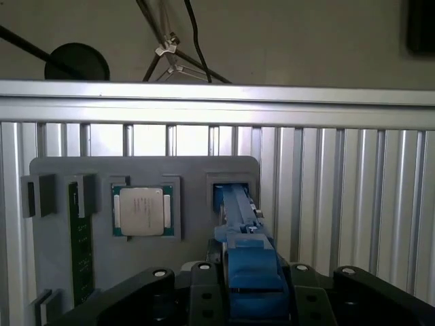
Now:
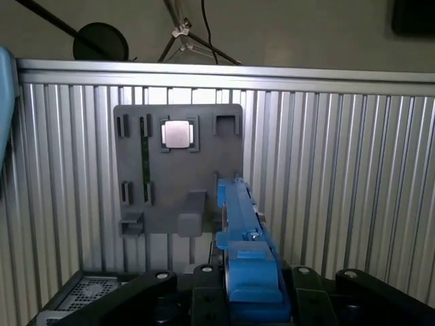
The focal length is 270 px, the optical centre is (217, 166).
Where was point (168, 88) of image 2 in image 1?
[125, 125]
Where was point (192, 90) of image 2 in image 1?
[168, 128]
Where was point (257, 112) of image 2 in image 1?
[283, 166]
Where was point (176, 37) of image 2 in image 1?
[160, 55]
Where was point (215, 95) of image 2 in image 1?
[211, 138]
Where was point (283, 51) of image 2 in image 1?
[287, 74]
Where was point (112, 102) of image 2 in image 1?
[28, 153]
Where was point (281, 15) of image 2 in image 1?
[283, 34]
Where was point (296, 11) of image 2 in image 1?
[300, 30]
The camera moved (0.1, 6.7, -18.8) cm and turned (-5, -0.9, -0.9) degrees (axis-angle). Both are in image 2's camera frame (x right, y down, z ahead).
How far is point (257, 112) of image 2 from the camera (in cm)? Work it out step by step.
Same point in image 1: (283, 166)
Lens distortion: small
Without the rotation = (283, 166) rotated by (5, 0.9, 0.9) degrees = (288, 143)
Shift in x = 288 - 257 = 31 px
Pixels from centre = 288 - 217 = 71 px
Depth = (focal length * move right - pixels from centre * move ahead) / shift = (270 * 0.1 - 71 * (-18.8)) / 31 = (27 - (-1334.8)) / 31 = 1361.8 / 31 = 43.9 cm
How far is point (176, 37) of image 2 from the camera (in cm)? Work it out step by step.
Same point in image 1: (160, 55)
Lens distortion: small
Without the rotation = (160, 55) rotated by (5, 0.9, 0.9) degrees = (164, 26)
Shift in x = 164 - 176 = -12 px
Pixels from centre = 164 - 217 = -53 px
Depth = (focal length * move right - pixels from centre * move ahead) / shift = (270 * 0.1 - (-53) * (-18.8)) / (-12) = (27 - 996.4) / (-12) = -969.4 / (-12) = 80.8 cm
